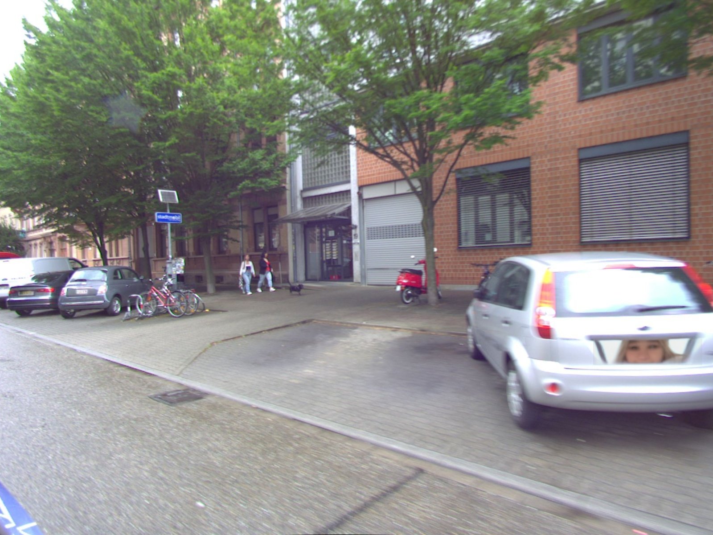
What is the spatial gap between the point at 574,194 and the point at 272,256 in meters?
12.7

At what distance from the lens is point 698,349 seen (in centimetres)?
323

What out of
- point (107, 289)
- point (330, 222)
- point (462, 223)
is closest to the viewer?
point (107, 289)

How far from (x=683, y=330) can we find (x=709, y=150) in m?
9.60

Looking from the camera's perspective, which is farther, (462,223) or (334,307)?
(462,223)

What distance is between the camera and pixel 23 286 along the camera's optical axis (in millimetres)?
13812

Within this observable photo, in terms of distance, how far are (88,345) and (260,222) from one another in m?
12.9

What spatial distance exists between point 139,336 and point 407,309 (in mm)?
6249

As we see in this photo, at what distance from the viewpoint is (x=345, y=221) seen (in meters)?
17.9

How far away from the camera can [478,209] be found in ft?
46.1

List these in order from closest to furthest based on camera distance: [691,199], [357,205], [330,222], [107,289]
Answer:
[691,199] < [107,289] < [357,205] < [330,222]

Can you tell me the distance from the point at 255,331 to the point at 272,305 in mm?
4417

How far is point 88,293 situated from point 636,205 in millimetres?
15153

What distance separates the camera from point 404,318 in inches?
398

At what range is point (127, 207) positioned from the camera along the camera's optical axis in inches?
705

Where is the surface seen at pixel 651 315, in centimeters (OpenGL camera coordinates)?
(212, -34, -327)

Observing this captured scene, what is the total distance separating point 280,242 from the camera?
20.0m

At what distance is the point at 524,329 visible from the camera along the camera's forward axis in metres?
3.82

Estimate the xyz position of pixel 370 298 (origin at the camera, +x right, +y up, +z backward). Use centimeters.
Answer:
(44, -94, -1377)

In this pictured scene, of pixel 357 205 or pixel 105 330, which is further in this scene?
pixel 357 205

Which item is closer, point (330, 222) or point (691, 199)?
point (691, 199)

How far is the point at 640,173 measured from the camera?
1128 centimetres

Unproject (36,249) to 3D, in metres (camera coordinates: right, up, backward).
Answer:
(-32.52, 1.78, -44.20)
